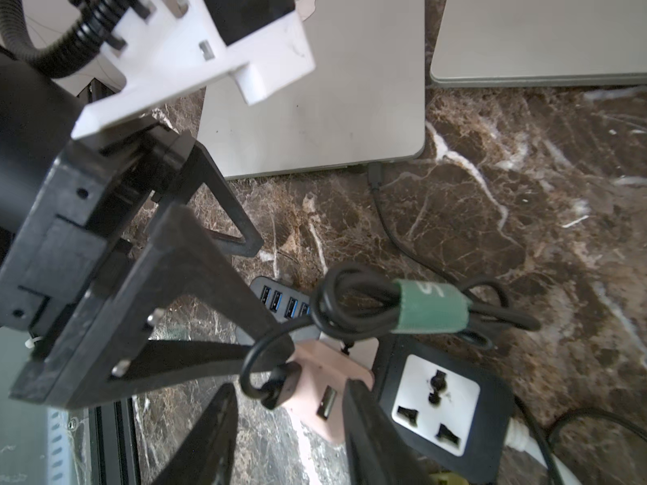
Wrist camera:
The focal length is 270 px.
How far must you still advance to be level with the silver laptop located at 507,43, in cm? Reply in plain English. The silver laptop located at 507,43 lies ahead of the gripper tips, along the gripper axis, by 14.9 cm.
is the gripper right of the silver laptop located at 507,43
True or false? false
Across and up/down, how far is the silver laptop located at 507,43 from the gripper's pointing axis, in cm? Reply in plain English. In the gripper's frame, pointing the fingers straight at the silver laptop located at 507,43 calls for a shift of 13.8 cm to the right and 11.7 cm up.
